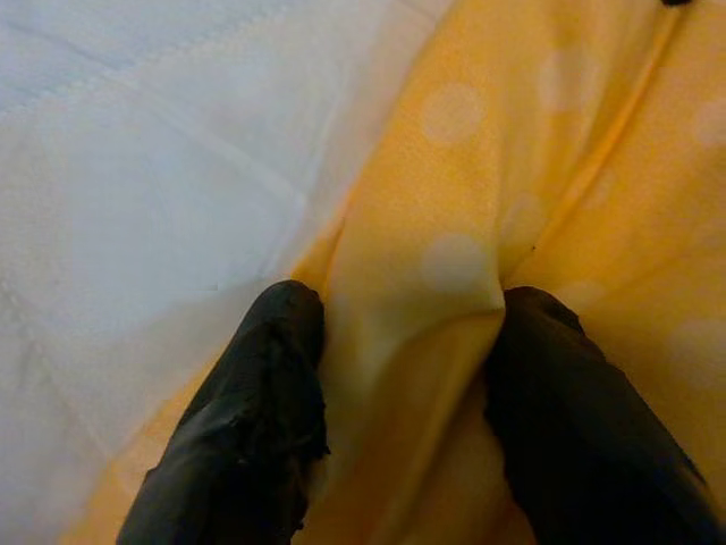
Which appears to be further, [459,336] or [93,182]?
[93,182]

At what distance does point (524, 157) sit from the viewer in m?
0.08

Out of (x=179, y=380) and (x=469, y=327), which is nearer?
(x=469, y=327)

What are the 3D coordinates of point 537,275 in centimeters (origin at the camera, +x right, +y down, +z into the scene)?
(3.5, 0.0, 9.1)

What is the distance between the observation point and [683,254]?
0.09 meters

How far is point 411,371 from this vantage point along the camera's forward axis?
7.9 centimetres

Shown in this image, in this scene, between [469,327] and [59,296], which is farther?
[59,296]

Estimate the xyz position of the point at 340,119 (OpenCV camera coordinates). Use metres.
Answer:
(-0.004, -0.032, 0.098)

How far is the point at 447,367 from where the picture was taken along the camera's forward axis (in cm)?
7.8

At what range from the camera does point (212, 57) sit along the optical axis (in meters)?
0.10

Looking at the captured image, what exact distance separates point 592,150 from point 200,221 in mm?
80

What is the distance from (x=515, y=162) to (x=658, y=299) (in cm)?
3.7

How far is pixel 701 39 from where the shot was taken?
0.08 m

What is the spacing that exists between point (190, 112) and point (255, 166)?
0.02 meters

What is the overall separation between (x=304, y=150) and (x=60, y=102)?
51mm

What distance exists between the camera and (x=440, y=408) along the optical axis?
7.8 cm

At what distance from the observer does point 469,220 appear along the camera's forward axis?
77 mm

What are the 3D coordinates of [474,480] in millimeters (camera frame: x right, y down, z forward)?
(19, 34, 77)

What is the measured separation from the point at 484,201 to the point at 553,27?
0.105 feet

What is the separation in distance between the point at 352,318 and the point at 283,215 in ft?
0.10

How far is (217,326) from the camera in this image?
10.2 centimetres
